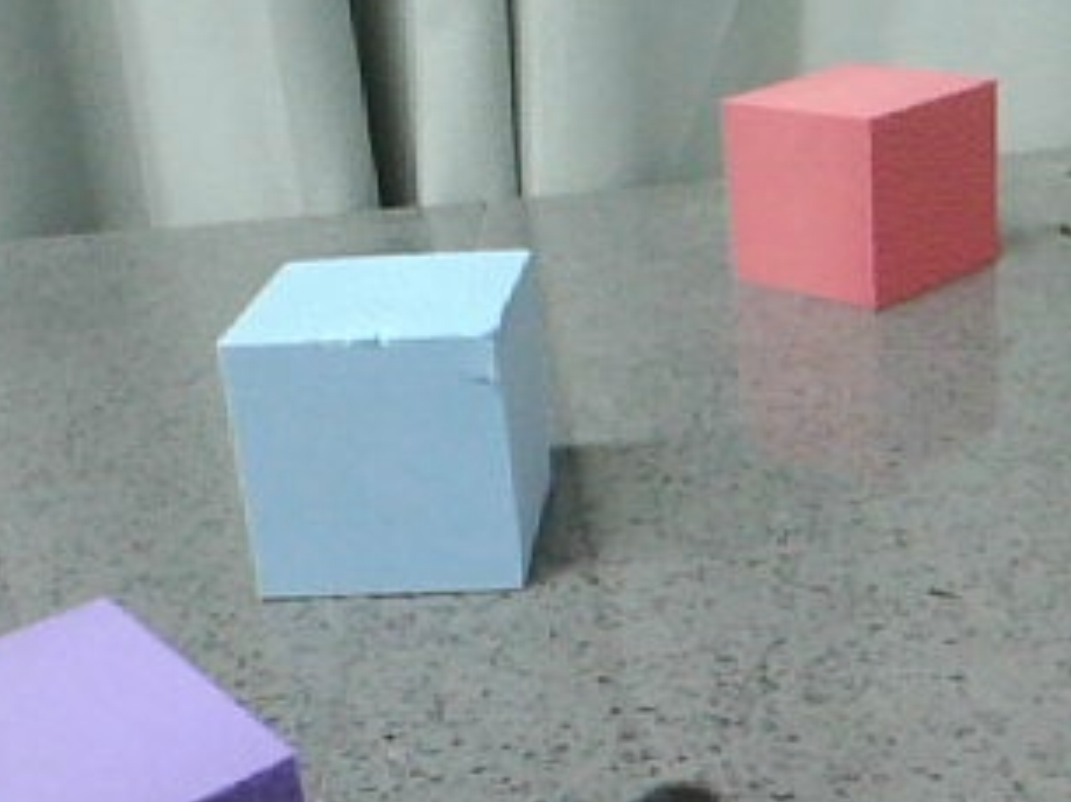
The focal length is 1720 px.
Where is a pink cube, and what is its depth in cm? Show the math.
Pixel: (862, 166)
Opposite edges: (730, 190), (996, 183)
Apparent size = sqrt((996 - 730)^2 + (190 - 183)^2) = 266 px
Physical size: about 8.4 cm
Depth = focal length * physical size / apparent size = 1720 * 8.4 / 266 = 54.3 cm
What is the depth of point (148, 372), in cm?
53.5
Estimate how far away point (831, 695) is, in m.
0.33
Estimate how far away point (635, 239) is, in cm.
62.4
